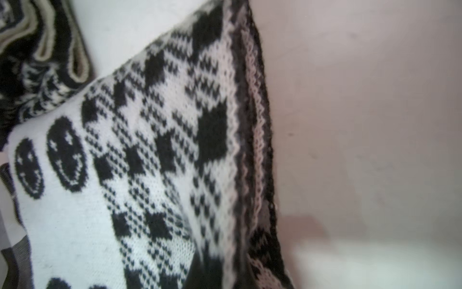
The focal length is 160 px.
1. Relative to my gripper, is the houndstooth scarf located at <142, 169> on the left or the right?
Left
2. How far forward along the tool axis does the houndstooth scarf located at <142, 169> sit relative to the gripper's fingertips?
0.8 inches
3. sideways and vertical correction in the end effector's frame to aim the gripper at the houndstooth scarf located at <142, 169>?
2.0 inches left, then 1.2 inches up
